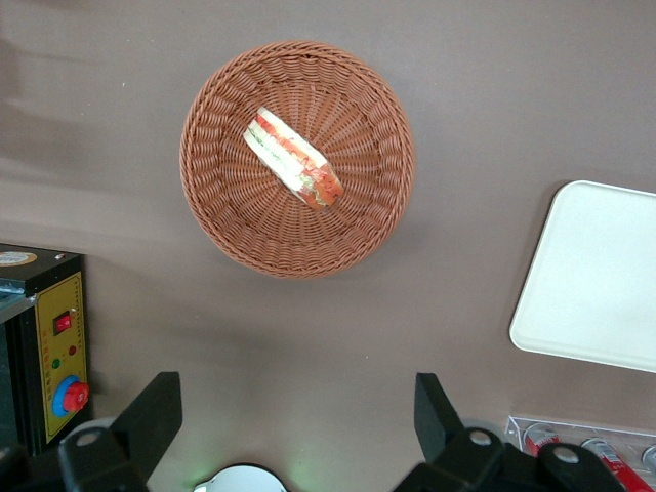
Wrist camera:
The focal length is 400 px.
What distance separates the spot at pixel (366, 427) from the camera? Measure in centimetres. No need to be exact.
67 centimetres
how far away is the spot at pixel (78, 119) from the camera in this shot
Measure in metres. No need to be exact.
0.54 metres
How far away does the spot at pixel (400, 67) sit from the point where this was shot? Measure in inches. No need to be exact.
20 inches
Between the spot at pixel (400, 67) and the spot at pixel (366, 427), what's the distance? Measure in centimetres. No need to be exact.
56 centimetres
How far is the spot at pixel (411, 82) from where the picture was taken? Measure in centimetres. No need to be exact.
52 centimetres
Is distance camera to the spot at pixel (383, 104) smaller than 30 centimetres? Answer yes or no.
no
